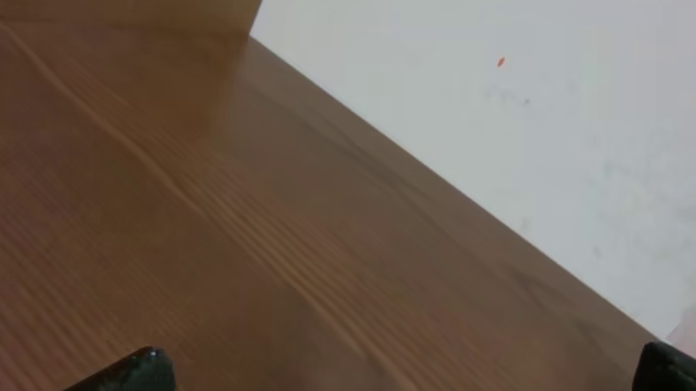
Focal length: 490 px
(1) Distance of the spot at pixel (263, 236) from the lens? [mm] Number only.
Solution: 394
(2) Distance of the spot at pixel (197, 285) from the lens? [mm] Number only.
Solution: 326
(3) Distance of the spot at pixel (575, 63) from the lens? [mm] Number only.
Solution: 529
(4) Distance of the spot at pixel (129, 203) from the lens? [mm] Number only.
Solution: 359
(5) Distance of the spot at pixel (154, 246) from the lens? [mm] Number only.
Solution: 337
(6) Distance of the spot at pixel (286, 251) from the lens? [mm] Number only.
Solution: 390
